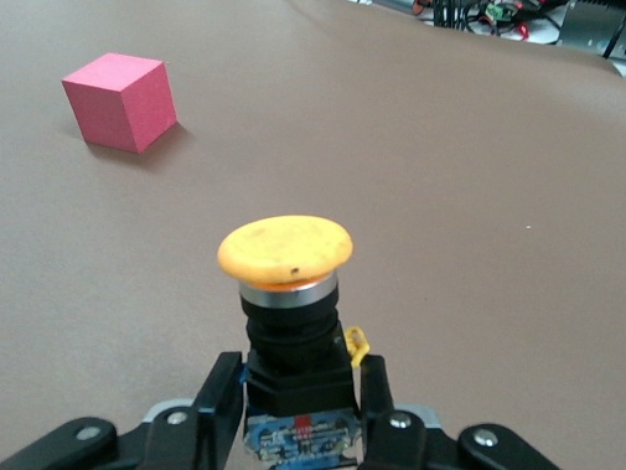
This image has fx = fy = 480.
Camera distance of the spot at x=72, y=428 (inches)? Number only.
4.4
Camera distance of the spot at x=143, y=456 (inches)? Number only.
4.1
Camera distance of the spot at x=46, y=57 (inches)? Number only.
22.4
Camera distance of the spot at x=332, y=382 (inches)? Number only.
5.5
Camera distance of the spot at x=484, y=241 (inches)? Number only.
13.0
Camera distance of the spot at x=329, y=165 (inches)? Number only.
15.7
